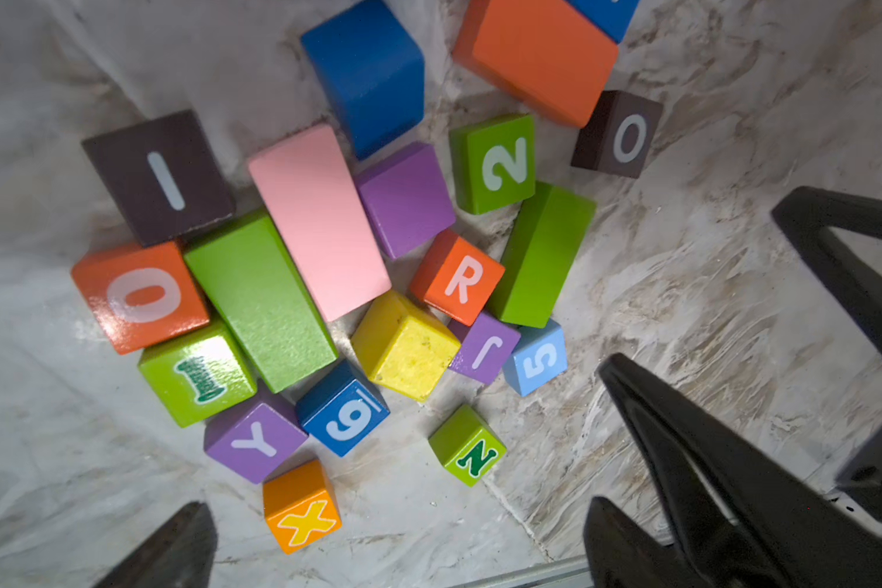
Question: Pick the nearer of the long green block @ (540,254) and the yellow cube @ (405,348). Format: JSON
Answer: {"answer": "yellow cube"}

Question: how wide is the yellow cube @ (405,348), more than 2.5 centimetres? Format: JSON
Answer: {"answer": true}

